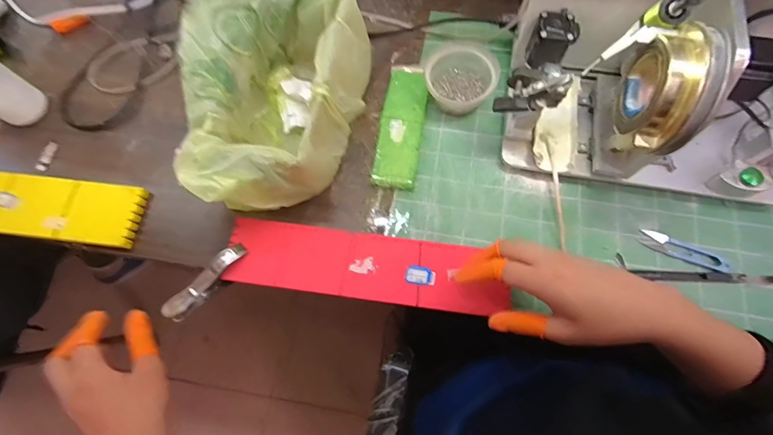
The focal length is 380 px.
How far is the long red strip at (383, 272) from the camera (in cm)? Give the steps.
Edge pixels: (231, 265), (510, 301)
Real span ~ 34.3 cm
Span in pixels = sqrt((510 - 231)**2 + (301 - 265)**2) = 281 px
Depth = focal length * real span / span in pixels = 380 * 34.3 / 281 = 46.4 cm
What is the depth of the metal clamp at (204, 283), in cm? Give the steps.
Edge pixels: (168, 318), (245, 247)
Real span ~ 12.9 cm
Span in pixels = sqrt((245 - 168)**2 + (318 - 247)**2) = 105 px
Depth = focal length * real span / span in pixels = 380 * 12.9 / 105 = 46.7 cm
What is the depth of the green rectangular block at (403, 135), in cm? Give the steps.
Edge pixels: (411, 65), (391, 187)
Real span ~ 17.2 cm
Span in pixels = sqrt((411 - 391)**2 + (187 - 65)**2) = 124 px
Depth = focal length * real span / span in pixels = 380 * 17.2 / 124 = 52.7 cm
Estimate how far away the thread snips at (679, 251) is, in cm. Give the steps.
Edge pixels: (640, 233), (731, 268)
Real span ~ 11.9 cm
Span in pixels = sqrt((731 - 640)**2 + (268 - 233)**2) = 97 px
Depth = focal length * real span / span in pixels = 380 * 11.9 / 97 = 46.6 cm
